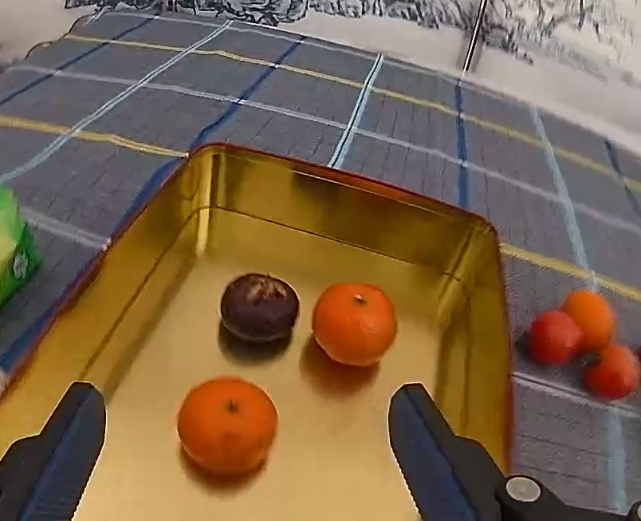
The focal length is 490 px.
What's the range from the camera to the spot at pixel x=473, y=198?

Around 0.377 metres.

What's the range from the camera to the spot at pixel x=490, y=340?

Around 0.221 metres.

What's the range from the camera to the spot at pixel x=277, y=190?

Around 0.286 metres.

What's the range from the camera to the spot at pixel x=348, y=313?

Around 0.220 metres.

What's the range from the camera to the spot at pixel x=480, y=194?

Around 0.384 metres.

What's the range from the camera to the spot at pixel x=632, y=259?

Around 0.366 metres.

